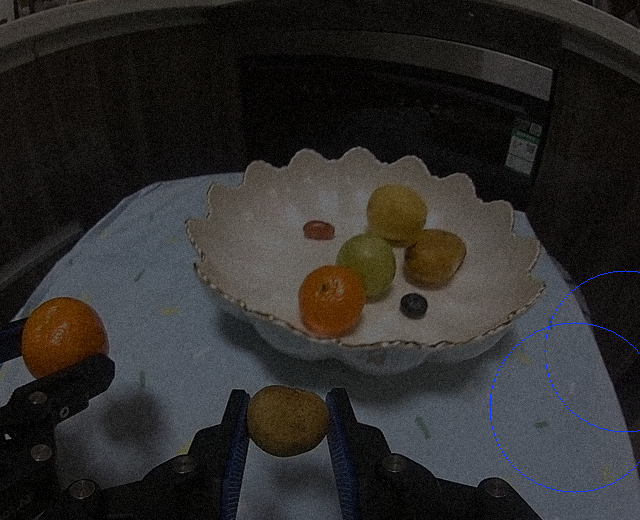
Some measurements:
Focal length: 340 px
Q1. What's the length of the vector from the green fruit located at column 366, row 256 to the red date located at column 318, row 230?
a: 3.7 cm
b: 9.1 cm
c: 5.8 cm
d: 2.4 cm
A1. b: 9.1 cm

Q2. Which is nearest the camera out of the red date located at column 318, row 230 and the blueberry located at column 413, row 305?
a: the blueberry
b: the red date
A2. a: the blueberry

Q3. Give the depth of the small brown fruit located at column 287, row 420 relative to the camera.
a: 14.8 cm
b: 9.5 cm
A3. b: 9.5 cm

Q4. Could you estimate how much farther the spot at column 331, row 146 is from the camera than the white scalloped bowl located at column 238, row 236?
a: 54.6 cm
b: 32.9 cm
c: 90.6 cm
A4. b: 32.9 cm

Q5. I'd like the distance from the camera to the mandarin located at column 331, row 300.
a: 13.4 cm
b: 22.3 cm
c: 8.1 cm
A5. b: 22.3 cm

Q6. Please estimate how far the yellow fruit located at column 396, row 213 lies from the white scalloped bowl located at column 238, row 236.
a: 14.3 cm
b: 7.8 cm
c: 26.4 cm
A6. a: 14.3 cm

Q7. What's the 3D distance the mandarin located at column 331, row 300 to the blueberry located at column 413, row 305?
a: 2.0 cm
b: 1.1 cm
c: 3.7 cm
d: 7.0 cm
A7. d: 7.0 cm

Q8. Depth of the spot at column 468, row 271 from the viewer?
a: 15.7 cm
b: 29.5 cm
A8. b: 29.5 cm

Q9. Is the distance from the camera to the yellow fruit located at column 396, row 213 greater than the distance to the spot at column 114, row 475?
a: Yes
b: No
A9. a: Yes

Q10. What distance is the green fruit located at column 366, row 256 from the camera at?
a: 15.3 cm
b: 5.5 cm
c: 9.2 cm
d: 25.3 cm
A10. d: 25.3 cm

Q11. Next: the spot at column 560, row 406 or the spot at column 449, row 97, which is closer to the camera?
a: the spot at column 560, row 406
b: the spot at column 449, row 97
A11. a: the spot at column 560, row 406

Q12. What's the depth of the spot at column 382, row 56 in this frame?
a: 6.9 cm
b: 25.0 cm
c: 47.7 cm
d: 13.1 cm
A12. c: 47.7 cm

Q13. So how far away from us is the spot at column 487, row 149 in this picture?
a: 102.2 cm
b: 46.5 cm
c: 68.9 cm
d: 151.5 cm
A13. b: 46.5 cm

